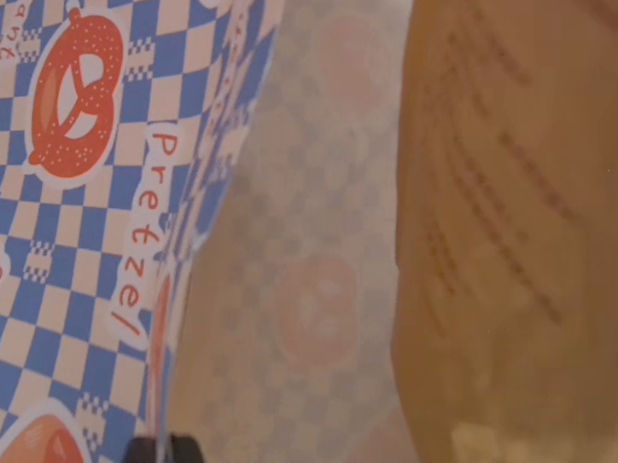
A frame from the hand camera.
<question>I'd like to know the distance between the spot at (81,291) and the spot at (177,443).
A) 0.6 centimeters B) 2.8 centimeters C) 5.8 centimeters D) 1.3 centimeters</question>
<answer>C) 5.8 centimeters</answer>
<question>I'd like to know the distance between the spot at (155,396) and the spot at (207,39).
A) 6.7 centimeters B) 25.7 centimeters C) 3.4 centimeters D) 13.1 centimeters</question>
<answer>A) 6.7 centimeters</answer>
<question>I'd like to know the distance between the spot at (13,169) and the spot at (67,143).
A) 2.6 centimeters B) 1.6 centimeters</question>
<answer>A) 2.6 centimeters</answer>
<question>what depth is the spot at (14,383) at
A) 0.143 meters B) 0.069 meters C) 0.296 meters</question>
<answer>A) 0.143 meters</answer>
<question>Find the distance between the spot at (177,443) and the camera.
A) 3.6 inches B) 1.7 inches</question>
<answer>A) 3.6 inches</answer>
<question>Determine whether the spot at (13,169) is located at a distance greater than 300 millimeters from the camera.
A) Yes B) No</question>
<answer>B) No</answer>
